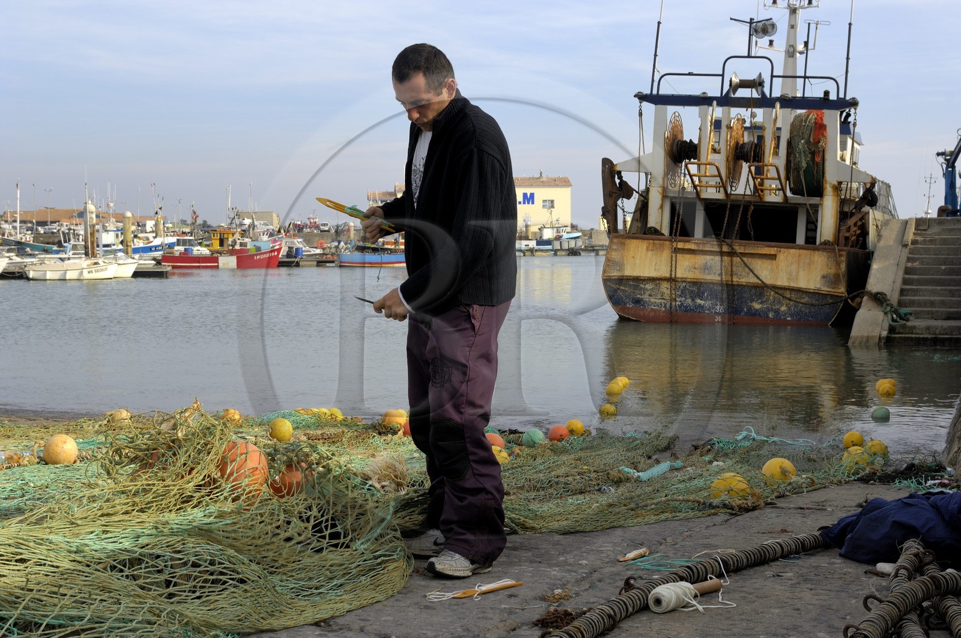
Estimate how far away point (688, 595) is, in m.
3.87
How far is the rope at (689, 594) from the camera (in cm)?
388.8
